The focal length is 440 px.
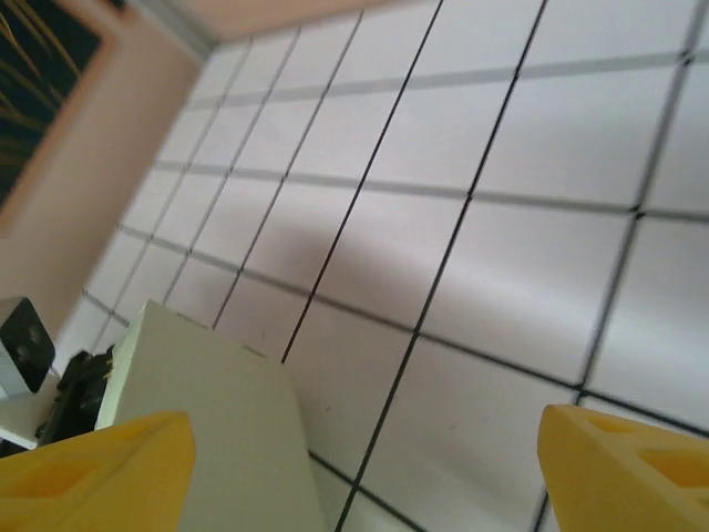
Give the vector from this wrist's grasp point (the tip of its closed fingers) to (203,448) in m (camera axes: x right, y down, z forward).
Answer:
(-0.067, 0.042, 0.094)

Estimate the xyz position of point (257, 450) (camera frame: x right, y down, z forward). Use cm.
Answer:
(-4.7, 8.7, 21.1)

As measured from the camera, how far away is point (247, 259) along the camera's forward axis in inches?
16.25

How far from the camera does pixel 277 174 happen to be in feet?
1.43

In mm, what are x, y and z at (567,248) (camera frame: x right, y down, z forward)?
(121, -12, 247)

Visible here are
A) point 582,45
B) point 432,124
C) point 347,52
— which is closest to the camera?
point 582,45

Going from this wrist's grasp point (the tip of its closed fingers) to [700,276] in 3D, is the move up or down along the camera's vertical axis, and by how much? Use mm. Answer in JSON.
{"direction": "up", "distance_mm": 32}

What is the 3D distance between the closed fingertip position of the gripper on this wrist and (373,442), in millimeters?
192

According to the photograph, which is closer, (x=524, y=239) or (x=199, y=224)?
(x=524, y=239)

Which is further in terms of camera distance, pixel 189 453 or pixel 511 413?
pixel 511 413

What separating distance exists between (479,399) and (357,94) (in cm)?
29.9

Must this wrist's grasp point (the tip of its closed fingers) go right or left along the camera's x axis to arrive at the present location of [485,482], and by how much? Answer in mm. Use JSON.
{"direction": "right", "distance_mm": 66}

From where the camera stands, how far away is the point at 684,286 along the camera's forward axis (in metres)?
0.21

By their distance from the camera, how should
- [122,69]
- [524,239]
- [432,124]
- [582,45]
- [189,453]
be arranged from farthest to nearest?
1. [122,69]
2. [432,124]
3. [582,45]
4. [524,239]
5. [189,453]

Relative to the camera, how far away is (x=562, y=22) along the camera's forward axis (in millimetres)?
308

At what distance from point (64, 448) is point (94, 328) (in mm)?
538

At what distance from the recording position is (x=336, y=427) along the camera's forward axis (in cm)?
28.9

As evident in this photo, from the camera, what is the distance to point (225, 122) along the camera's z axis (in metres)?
0.55

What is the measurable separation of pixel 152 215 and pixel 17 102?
228mm

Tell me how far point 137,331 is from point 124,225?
443 millimetres

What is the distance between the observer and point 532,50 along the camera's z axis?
31.4cm

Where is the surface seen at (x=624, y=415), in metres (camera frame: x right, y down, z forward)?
(0.127, 0.068, 0.203)

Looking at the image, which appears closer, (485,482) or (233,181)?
(485,482)

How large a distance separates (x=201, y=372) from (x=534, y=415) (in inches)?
6.84

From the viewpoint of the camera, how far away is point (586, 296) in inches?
9.13

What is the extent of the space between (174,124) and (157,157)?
56mm

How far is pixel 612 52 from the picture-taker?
27.7 cm
